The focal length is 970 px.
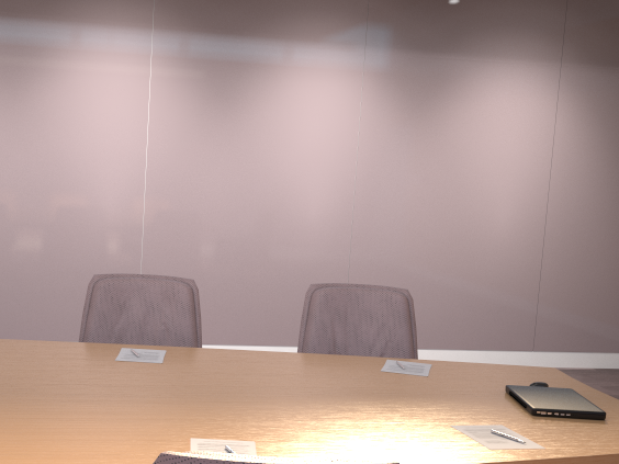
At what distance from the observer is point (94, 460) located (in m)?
2.27

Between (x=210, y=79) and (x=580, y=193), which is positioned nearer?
(x=210, y=79)

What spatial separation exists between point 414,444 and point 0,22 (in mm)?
4940

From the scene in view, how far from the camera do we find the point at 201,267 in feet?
23.0

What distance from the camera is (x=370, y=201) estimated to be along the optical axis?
7.33 m

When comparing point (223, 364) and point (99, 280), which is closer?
point (223, 364)

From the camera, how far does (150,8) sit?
6.76 metres

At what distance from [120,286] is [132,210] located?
2.73 m

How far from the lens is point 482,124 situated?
752 centimetres

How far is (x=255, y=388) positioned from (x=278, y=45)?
4.31 metres

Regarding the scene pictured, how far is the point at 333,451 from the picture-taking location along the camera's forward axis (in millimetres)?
2512

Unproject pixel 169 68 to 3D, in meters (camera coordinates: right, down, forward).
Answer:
(-0.98, -1.15, 6.83)

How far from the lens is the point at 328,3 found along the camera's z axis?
7.11 metres

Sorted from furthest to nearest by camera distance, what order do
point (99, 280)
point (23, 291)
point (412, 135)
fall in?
point (412, 135) → point (23, 291) → point (99, 280)

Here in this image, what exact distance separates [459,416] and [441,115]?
4689 mm

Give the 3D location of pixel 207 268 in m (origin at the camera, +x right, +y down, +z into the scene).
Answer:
(-0.74, 0.26, 7.03)

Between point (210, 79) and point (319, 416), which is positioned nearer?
point (319, 416)

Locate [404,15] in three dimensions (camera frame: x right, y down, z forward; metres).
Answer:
(0.68, -1.57, 7.28)

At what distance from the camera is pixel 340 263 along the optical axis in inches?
288

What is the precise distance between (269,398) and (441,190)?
4671 millimetres

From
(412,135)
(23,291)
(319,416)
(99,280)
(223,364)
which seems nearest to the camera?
(319,416)

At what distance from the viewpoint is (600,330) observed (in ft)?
26.1

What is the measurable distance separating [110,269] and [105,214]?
393mm
